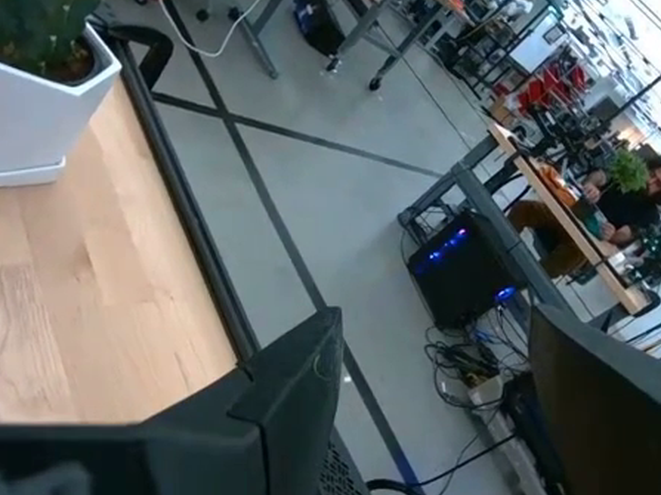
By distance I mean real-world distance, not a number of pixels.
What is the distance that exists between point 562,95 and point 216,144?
311.6 cm

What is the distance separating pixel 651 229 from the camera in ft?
7.91

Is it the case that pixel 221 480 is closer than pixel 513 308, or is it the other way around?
pixel 221 480

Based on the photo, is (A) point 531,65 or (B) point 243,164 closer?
(B) point 243,164

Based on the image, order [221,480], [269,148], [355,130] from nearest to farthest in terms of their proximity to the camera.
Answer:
1. [221,480]
2. [269,148]
3. [355,130]

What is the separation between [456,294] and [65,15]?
2259 millimetres

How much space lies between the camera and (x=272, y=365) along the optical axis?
0.244ft

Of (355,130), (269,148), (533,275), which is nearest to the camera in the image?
(533,275)

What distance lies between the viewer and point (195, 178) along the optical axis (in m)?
2.04

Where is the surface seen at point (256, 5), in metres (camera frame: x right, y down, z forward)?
(-0.512, -1.717, 3.423)

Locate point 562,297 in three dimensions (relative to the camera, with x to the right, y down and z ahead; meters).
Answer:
(1.135, 0.247, 2.204)

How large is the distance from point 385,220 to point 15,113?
8.242 ft

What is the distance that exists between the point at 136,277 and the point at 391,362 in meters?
1.70

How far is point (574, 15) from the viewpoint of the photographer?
12.707 feet

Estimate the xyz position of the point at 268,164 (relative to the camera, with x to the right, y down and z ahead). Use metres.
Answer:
(-0.302, -0.416, 2.441)

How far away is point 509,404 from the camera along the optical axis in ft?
6.71

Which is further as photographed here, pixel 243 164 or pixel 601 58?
pixel 601 58

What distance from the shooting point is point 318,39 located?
3.88 meters

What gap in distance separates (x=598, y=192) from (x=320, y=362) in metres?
2.93

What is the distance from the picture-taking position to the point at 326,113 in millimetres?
3287

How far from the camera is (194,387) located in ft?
1.52

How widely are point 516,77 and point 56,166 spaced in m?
4.55

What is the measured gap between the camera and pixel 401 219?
2.96 meters
